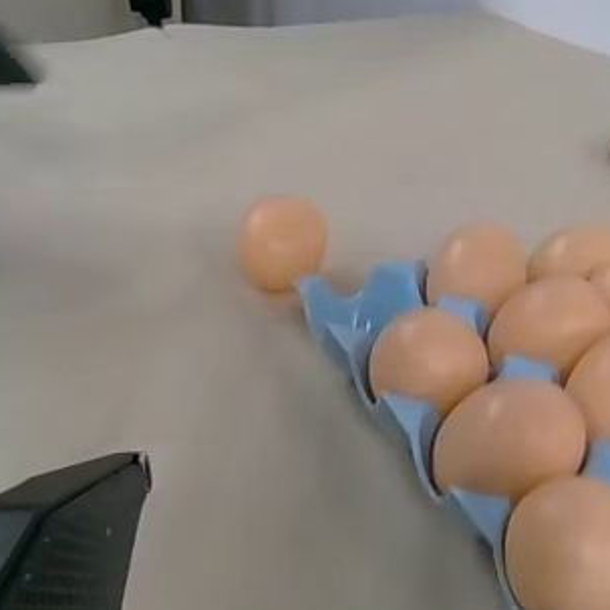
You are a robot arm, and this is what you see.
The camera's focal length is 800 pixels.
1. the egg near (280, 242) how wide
4.1 cm
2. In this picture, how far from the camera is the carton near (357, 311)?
31.8 cm
